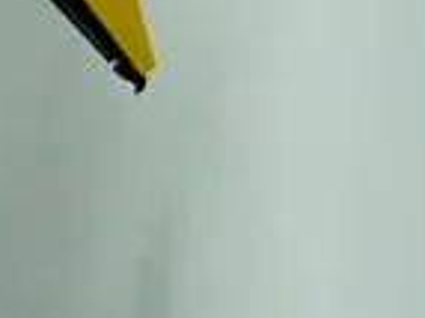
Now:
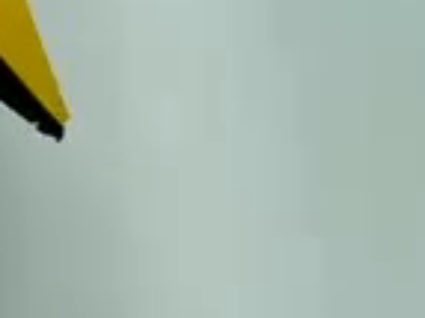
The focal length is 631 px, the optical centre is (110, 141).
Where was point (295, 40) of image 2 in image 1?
out of view
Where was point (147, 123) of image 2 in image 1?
[252, 18]
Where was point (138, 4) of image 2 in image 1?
out of view
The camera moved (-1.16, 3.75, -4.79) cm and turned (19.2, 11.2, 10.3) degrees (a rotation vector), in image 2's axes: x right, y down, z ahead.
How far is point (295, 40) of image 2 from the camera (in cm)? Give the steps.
Same point in image 1: out of view, so can't triangulate
Estimated depth ≈ 32.9 cm
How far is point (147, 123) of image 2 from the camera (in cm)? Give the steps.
Same point in image 1: (252, 18)
Lens distortion: too large to triangulate
Estimated depth ≈ 29.4 cm
